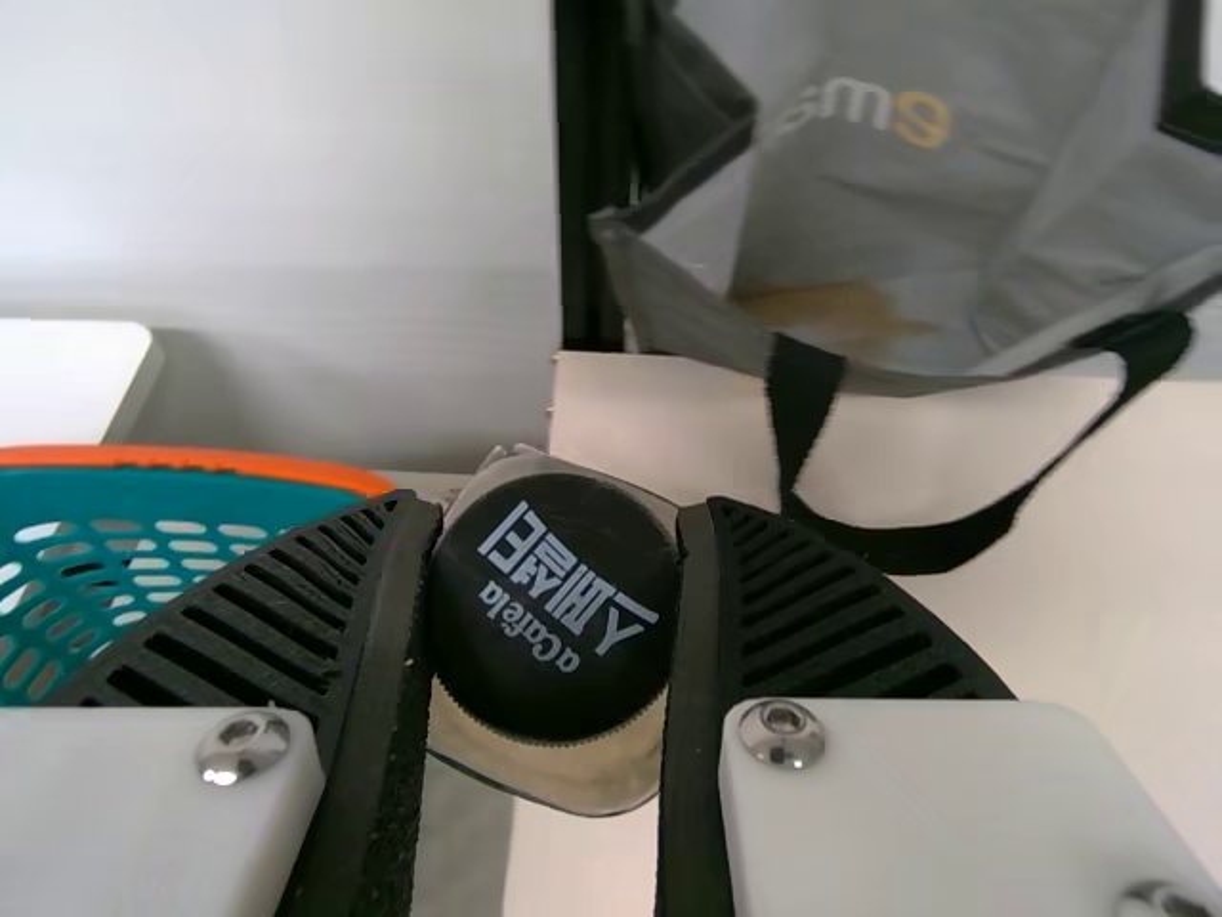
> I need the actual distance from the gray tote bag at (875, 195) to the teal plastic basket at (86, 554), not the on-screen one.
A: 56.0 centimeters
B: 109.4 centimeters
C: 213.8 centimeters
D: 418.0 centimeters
A
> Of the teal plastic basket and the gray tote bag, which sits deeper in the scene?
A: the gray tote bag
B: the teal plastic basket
A
